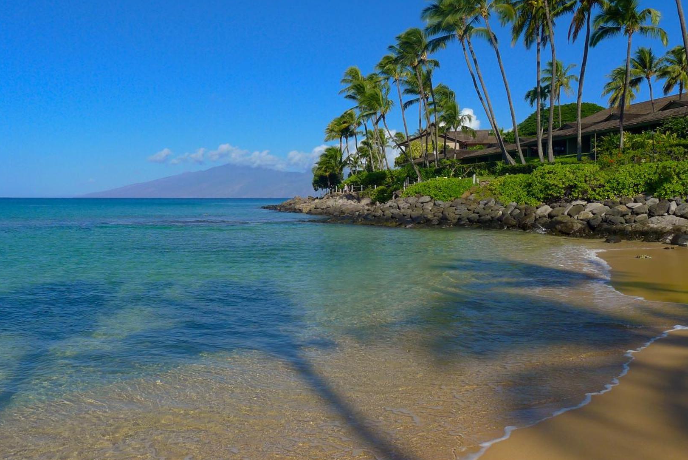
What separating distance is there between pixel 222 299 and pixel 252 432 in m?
6.58

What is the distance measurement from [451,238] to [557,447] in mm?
21122

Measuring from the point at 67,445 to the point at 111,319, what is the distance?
5166mm

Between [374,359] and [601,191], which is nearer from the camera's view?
[374,359]

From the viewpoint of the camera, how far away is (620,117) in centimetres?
3345

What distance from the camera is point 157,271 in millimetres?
15167

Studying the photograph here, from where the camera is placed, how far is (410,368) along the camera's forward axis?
6007mm

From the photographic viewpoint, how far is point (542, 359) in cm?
618

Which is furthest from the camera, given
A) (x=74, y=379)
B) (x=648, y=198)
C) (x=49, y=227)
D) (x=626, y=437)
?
(x=49, y=227)

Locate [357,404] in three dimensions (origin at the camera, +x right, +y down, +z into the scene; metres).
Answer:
(0.12, 1.66, 4.90)

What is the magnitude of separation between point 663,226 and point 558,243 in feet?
16.0

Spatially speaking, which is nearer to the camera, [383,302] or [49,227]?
[383,302]

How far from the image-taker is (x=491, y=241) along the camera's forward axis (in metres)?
22.5

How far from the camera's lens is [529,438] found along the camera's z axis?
4.00 m

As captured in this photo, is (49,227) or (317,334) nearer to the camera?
(317,334)

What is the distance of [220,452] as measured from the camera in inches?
156

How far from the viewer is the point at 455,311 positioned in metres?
9.09

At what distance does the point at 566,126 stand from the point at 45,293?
50159mm

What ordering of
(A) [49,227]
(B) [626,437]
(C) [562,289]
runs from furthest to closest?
(A) [49,227] > (C) [562,289] > (B) [626,437]

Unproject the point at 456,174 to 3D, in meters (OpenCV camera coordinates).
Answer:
(9.43, -4.66, 43.45)

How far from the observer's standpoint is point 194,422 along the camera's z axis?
455 cm

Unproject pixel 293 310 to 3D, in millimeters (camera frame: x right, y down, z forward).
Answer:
(-949, 1507, 9516)

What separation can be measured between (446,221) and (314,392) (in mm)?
28336
